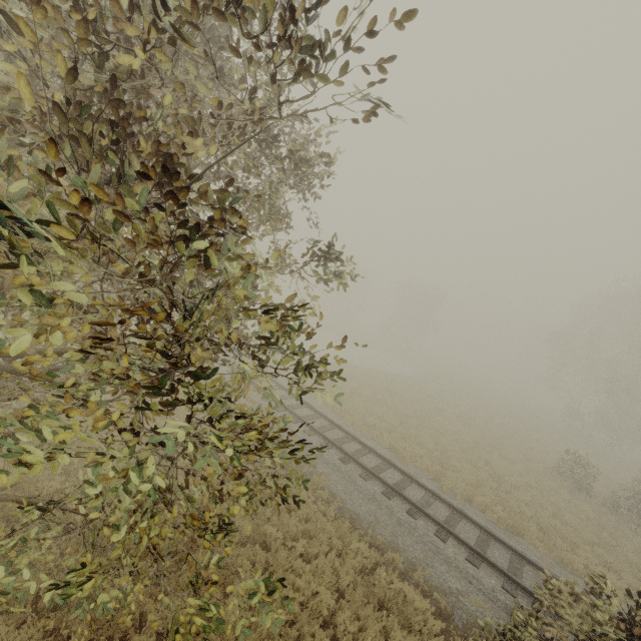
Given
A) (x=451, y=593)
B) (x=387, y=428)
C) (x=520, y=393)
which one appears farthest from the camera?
(x=520, y=393)

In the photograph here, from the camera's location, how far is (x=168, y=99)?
1.92 metres

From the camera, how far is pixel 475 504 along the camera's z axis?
1321 centimetres

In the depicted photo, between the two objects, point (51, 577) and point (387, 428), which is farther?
point (387, 428)

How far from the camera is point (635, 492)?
1655cm

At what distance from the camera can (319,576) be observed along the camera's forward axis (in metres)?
7.57

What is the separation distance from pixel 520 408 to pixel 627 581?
2748cm

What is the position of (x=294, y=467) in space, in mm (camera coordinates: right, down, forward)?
(-922, 5297, 11570)

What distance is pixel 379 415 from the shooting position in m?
19.3

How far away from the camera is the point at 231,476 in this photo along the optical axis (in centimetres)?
274

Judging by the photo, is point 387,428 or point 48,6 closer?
point 48,6

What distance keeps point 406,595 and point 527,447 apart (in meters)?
19.9

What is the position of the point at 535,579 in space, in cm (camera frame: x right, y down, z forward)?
(644, 776, 961)

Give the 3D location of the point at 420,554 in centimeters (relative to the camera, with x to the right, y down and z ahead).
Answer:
(288, 677, 927)

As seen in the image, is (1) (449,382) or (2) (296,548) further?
(1) (449,382)

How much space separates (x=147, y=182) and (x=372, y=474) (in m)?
12.2

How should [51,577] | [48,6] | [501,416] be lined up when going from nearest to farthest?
1. [48,6]
2. [51,577]
3. [501,416]

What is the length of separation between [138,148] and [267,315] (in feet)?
4.93

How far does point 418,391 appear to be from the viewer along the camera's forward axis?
94.7 feet

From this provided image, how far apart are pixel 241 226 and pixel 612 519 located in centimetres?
2349
